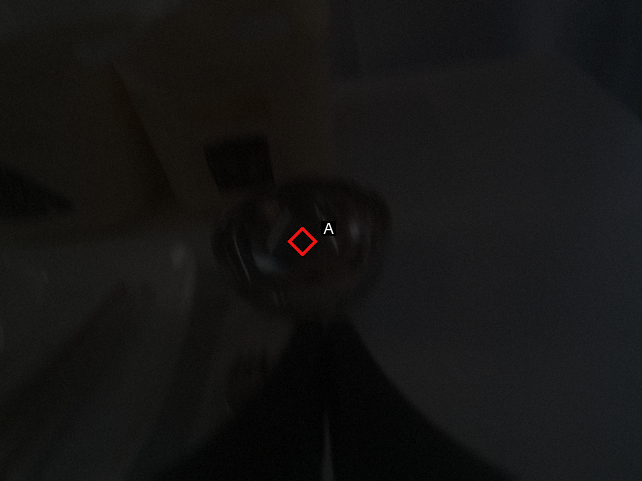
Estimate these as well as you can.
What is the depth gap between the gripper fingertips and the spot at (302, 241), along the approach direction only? Approximately 24.0 centimetres.
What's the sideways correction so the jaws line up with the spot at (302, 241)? 1.2 centimetres to the left.
